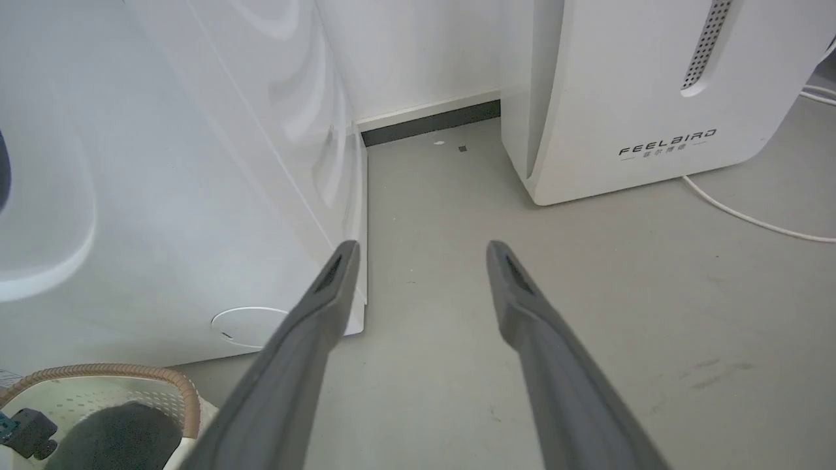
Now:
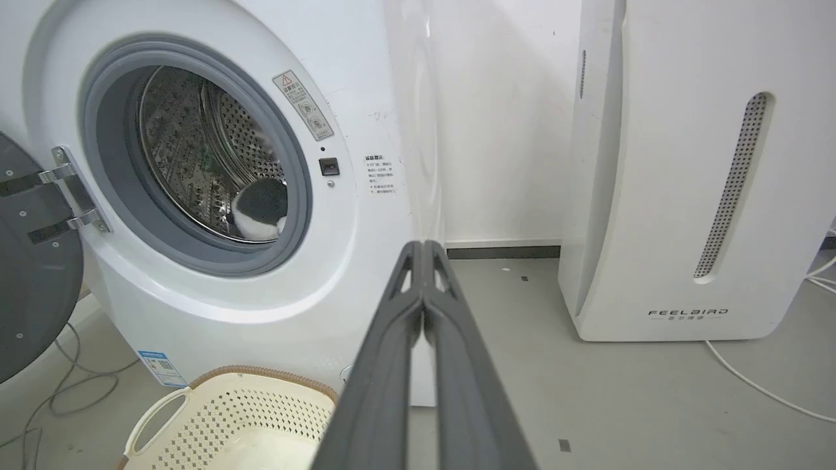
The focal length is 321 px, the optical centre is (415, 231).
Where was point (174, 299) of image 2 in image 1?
out of view
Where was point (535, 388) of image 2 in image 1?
[488, 278]
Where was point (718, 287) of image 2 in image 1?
[709, 99]
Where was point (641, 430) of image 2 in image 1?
[620, 300]
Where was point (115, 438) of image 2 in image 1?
out of view
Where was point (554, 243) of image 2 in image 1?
[493, 97]
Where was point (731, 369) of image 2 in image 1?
[715, 204]
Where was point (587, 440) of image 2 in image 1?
hidden
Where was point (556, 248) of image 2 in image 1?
[495, 104]
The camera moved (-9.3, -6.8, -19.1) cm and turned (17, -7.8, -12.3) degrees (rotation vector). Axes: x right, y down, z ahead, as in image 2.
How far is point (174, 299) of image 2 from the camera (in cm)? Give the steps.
In image 1: out of view, so can't triangulate
Depth ≈ 54.5 cm
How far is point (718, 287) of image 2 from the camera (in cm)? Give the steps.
In image 1: (709, 99)
Lens distortion: too large to triangulate
Depth ≈ 55.8 cm
